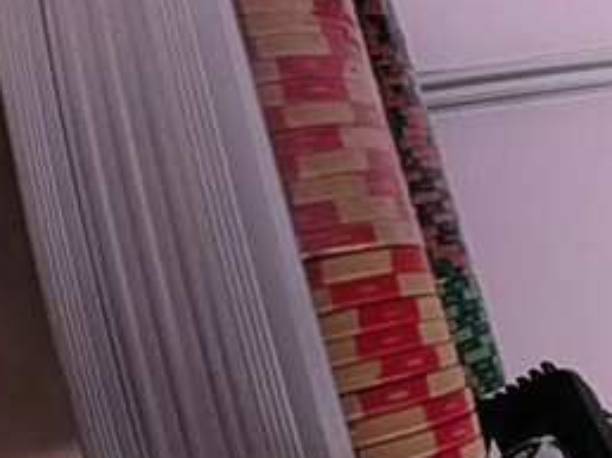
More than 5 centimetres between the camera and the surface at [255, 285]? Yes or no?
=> yes
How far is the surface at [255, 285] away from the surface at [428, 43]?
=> about 64.6 centimetres
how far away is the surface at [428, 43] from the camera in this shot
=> about 71.1 centimetres
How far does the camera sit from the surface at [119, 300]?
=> about 9.8 centimetres
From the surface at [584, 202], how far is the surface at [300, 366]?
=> about 66.5 centimetres
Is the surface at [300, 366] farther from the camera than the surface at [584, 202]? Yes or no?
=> no
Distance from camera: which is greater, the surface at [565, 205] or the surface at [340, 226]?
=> the surface at [565, 205]
